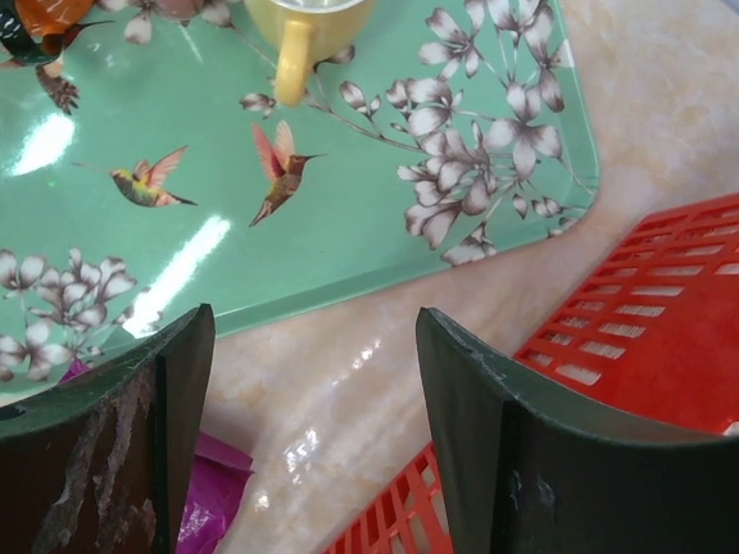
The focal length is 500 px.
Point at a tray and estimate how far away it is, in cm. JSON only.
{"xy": [452, 163], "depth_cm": 34.6}
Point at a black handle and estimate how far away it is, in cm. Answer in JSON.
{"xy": [1, 9], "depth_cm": 24.8}
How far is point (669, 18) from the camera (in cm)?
35.7
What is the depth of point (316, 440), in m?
0.350
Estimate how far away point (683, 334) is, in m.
0.224
